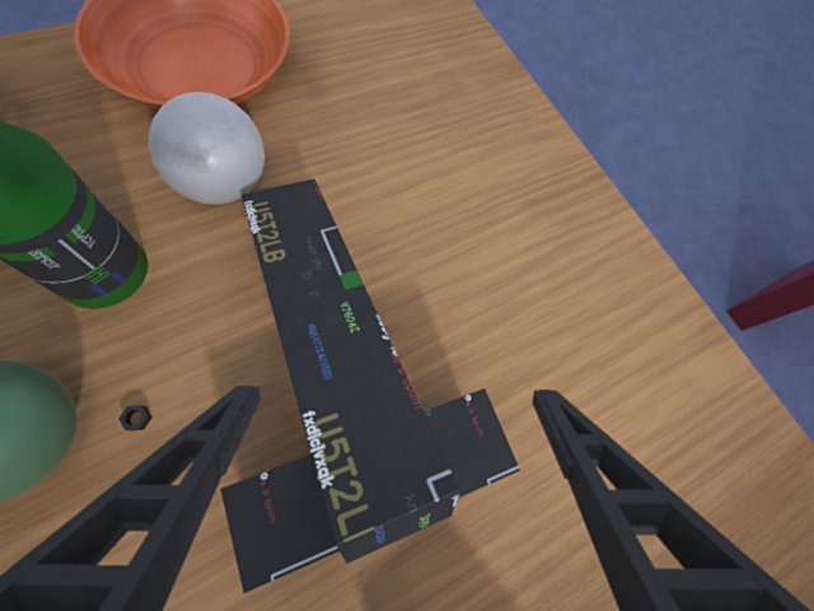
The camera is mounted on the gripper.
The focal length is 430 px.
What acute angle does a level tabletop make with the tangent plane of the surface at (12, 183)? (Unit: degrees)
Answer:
63°
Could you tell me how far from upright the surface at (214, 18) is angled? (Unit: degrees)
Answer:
57°
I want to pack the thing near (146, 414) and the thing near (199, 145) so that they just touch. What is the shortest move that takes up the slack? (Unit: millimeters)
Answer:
126 mm
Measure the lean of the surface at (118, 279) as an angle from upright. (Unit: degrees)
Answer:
0°
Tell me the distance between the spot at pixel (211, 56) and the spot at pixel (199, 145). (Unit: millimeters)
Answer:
150 mm
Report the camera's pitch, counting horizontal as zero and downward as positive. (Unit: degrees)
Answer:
67°
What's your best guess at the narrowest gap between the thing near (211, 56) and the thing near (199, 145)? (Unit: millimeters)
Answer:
5 mm
